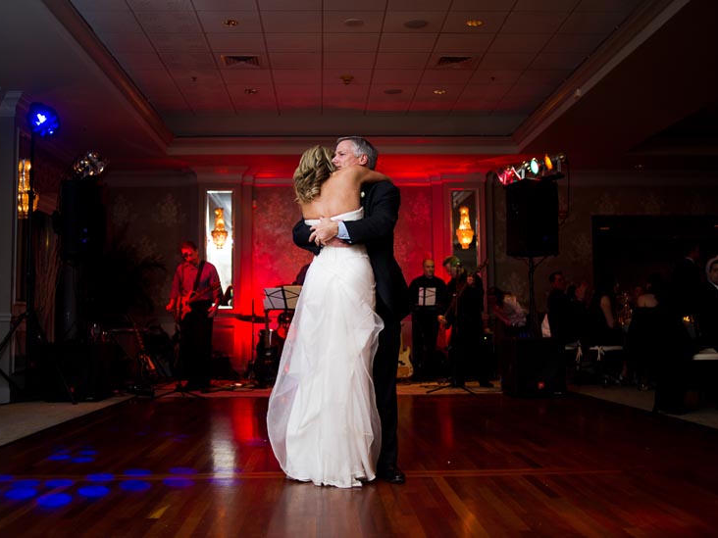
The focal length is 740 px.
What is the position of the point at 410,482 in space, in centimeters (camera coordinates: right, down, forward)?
(23, 95, 326)

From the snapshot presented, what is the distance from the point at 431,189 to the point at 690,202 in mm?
3995

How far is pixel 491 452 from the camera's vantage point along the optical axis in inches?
160

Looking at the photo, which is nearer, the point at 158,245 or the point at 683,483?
the point at 683,483

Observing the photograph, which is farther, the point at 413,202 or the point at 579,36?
the point at 413,202

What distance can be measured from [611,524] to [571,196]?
30.5 feet

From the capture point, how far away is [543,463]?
374 cm

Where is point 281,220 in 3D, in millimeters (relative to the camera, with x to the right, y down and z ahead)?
(-1196, -752, 11253)

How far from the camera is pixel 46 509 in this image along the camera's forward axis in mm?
2834

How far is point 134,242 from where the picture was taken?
11.1m

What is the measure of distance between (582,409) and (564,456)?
7.45 feet

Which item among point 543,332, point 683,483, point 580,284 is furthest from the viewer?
point 580,284

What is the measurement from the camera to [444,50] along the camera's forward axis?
7.62m

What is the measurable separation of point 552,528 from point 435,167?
8730 millimetres

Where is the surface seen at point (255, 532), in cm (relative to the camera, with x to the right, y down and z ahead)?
(-35, 90, 249)

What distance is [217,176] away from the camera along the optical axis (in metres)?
10.8

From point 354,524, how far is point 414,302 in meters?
6.90

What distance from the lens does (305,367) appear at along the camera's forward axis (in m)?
3.22

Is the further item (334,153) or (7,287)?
(7,287)

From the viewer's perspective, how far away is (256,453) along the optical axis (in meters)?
4.08

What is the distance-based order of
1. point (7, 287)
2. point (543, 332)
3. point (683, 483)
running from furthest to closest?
point (543, 332)
point (7, 287)
point (683, 483)

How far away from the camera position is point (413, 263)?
37.2 feet

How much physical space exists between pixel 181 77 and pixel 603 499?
693 cm
